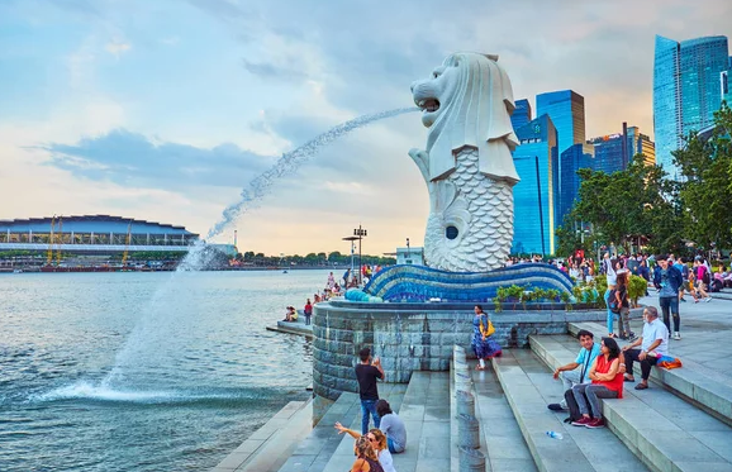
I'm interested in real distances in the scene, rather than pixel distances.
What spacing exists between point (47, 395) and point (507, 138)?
15026 millimetres

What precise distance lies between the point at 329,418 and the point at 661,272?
6.42 meters

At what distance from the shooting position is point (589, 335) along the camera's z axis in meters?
7.14

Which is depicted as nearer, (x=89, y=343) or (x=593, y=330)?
(x=593, y=330)

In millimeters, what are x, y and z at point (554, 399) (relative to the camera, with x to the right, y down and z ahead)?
(2582, 2243, 7784)

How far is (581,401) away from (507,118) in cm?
1155

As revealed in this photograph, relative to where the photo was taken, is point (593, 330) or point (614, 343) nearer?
point (614, 343)

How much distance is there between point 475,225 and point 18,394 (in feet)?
45.4

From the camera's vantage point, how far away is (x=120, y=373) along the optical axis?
63.0 ft

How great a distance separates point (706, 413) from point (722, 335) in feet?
16.7

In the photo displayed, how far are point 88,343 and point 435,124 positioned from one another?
789 inches

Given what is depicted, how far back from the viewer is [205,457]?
35.7 feet

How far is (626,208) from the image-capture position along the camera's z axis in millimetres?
42767

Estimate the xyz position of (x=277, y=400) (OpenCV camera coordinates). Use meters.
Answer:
(-2.40, 4.49, 15.43)

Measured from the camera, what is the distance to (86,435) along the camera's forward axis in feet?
40.1

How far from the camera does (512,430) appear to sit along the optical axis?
23.3 feet

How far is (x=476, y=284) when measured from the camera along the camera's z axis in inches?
555

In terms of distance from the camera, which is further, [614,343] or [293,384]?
[293,384]

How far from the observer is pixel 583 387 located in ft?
21.8

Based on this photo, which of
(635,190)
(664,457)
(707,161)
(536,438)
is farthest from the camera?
(635,190)

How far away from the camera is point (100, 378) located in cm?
1826

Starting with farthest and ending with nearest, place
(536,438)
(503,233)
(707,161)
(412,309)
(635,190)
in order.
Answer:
(635,190) → (707,161) → (503,233) → (412,309) → (536,438)

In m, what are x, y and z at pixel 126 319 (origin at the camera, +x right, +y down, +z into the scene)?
(-16.47, 5.73, 38.73)
